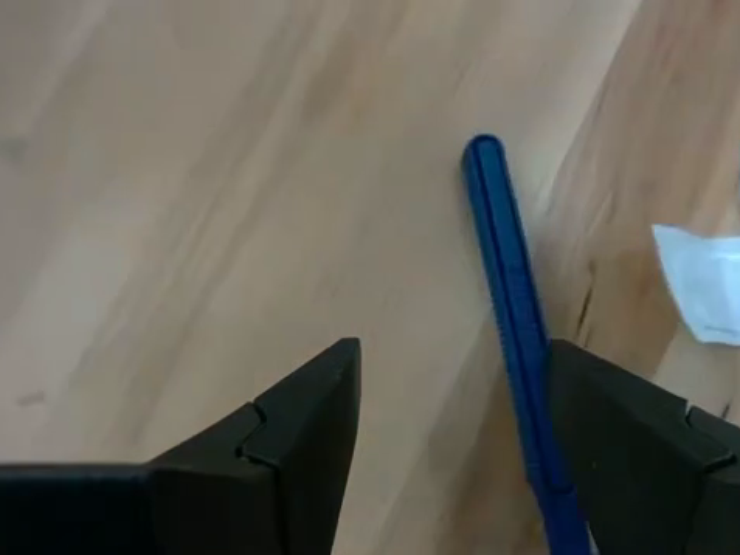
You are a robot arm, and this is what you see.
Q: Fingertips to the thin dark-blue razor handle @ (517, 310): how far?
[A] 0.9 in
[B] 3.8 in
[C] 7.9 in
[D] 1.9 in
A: A
